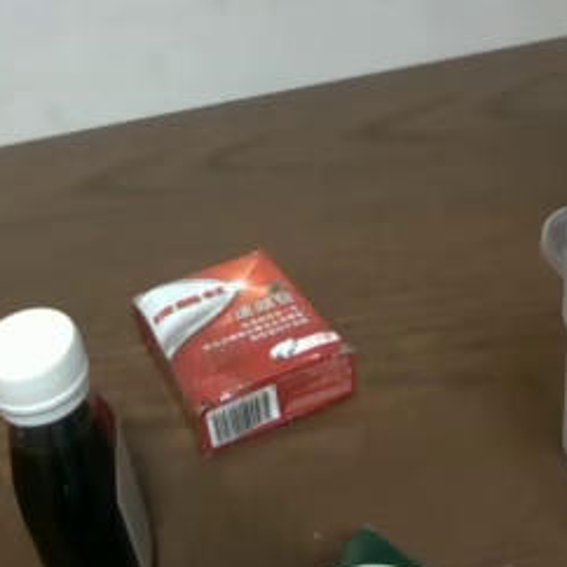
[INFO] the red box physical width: 69 mm
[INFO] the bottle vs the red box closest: the bottle
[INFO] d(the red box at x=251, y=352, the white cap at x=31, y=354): 120 mm
